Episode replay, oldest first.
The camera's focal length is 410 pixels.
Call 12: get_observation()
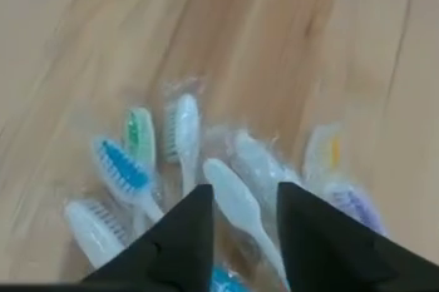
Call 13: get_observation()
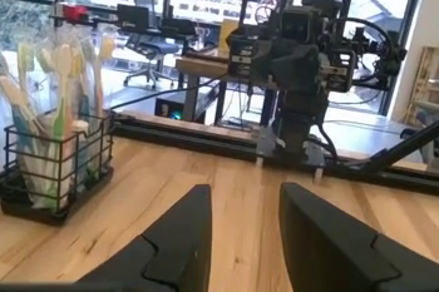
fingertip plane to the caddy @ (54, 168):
12 inches.
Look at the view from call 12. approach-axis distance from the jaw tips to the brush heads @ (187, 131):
3 inches.
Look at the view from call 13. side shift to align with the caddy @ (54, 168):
Left: 7 inches.
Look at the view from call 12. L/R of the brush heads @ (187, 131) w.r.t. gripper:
Left.
